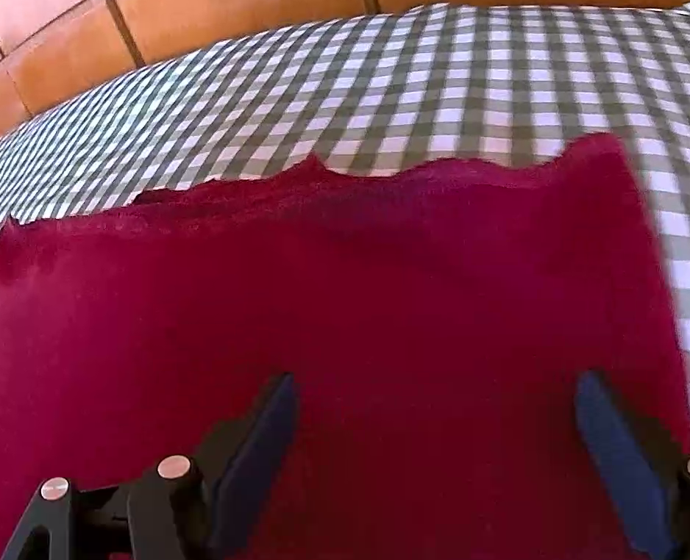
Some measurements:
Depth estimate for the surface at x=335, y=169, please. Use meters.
0.251 m

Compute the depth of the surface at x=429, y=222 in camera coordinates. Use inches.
6.3 in

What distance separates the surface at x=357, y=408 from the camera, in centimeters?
13.0 cm

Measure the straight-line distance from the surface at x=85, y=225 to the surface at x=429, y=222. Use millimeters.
205 mm

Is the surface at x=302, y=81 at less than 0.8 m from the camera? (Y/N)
Y

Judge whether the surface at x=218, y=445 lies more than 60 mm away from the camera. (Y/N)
Y

